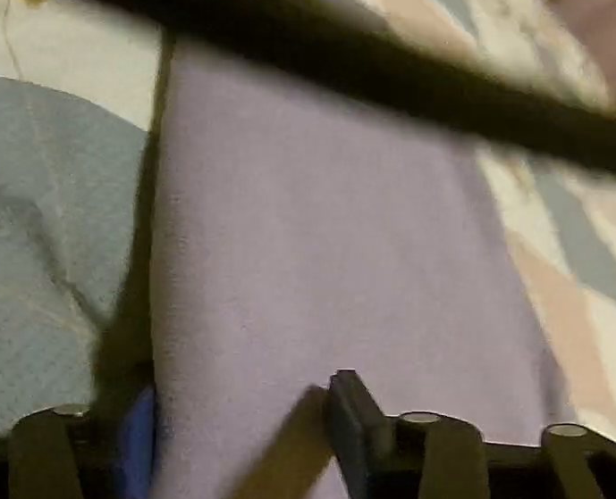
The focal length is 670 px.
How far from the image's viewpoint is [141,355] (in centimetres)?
16.2

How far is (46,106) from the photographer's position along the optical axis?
18.1 cm

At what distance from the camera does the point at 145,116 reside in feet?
0.67

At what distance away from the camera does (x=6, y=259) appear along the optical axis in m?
0.15

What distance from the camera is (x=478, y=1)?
30.51 inches

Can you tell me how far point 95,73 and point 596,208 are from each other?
59.1cm

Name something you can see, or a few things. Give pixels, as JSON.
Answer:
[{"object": "black cable", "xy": [351, 60]}]

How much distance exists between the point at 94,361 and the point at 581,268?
0.48 m

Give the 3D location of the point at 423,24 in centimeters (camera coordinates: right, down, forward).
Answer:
(9.8, -18.6, 52.9)

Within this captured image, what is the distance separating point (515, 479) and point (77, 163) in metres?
0.14

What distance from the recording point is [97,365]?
0.16 m

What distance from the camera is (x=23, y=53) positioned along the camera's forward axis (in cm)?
18.2

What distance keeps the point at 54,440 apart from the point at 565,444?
7.2 centimetres

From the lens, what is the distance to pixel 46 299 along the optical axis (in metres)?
0.15

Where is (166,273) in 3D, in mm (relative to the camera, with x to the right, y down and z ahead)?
(-34, 6, 159)
